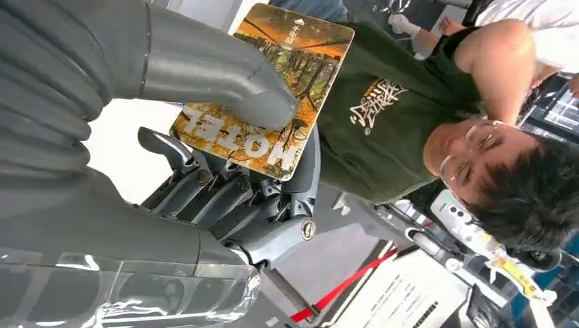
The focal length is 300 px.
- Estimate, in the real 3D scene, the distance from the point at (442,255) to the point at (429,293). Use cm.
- ~579.0cm.
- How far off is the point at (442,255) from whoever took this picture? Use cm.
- ~173.6cm.
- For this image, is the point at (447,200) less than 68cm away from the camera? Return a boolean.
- False
